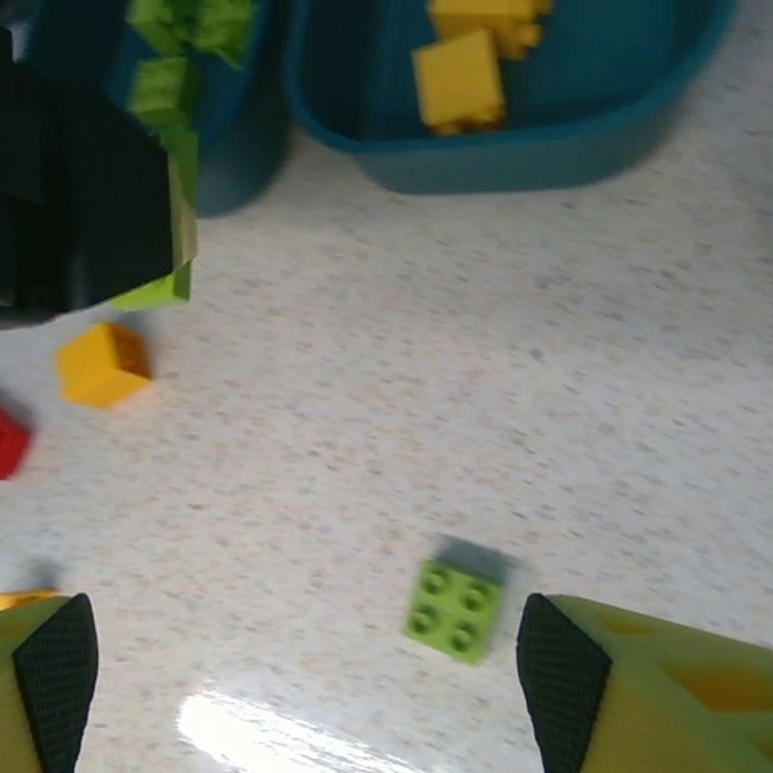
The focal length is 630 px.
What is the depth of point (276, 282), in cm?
33.2
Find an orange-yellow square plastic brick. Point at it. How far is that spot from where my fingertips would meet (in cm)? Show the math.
Where the fingertips would meet: at (306, 627), depth: about 9.3 cm
Orange-yellow square plastic brick: at (103, 366), depth: about 33.0 cm
Forward = object depth - fingertip depth = 33.0 - 9.3 = 23.7 cm
Right of the fingertips: about -10.3 cm
Down from the fingertips: about -4.9 cm
Total distance = sqrt(forward^2 + right^2 + down^2) = sqrt(23.7^2 + (-10.3)^2 + (-4.9)^2) = 26.3 cm
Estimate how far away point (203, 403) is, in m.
0.337
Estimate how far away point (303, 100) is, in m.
0.265
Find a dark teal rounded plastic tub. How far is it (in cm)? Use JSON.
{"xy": [593, 95], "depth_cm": 27.4}
